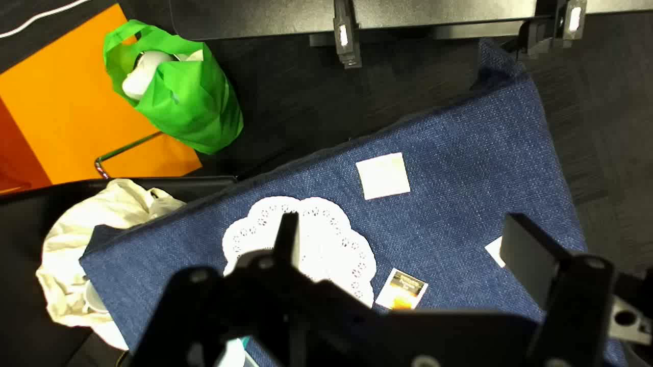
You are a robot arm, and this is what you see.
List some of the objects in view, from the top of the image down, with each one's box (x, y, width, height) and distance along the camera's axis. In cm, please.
- orange board: [0, 5, 201, 179], 136.2 cm
- green shopping bag: [103, 20, 140, 134], 104.6 cm
- blue denim cloth: [80, 40, 505, 309], 50.1 cm
- cream sticky note: [356, 152, 54, 48], 52.7 cm
- black chair: [0, 176, 236, 190], 77.6 cm
- white lace doily: [222, 196, 154, 111], 56.1 cm
- white paper card: [375, 268, 53, 42], 56.4 cm

